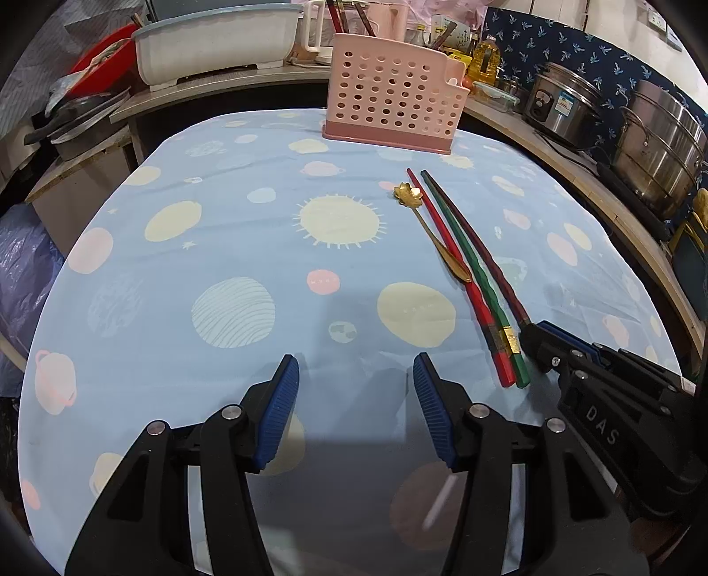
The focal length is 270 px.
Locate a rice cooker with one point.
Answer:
[562, 107]

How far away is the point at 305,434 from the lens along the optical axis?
10.5 centimetres

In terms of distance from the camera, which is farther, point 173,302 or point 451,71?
point 451,71

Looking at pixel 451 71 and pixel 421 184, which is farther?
pixel 451 71

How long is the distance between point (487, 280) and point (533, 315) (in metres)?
0.044

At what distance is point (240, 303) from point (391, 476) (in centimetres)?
11.7

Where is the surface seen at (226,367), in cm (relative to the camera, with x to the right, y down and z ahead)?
(-6.2, 3.9, 11.8)

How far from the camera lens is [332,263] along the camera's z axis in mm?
170

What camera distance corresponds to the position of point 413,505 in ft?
0.289

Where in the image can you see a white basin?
[213,44]

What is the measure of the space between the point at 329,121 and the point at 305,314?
10.73 inches

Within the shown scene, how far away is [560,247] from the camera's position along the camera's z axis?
234 mm

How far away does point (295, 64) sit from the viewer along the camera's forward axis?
20.05 inches

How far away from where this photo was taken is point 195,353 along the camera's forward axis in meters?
0.119

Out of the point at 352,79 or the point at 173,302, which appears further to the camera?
the point at 352,79

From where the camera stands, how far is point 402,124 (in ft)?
0.991

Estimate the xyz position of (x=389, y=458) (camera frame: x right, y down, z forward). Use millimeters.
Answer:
(15, 75, 102)

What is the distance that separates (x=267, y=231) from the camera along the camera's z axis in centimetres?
18.2

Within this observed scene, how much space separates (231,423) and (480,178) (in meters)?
0.351
